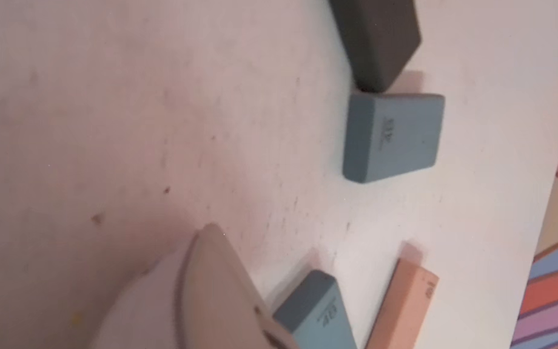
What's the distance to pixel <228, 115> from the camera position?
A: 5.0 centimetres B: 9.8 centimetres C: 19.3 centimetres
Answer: B
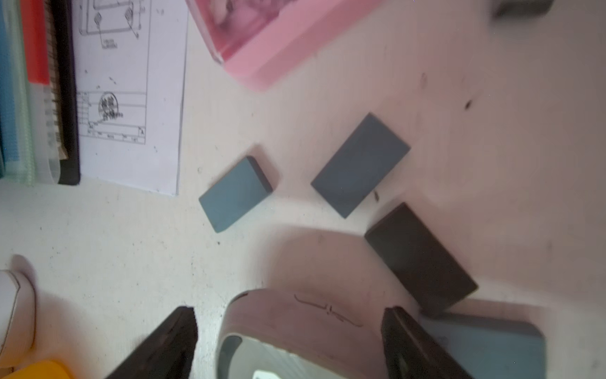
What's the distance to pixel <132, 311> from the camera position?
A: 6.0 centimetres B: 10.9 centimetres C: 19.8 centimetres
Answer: C
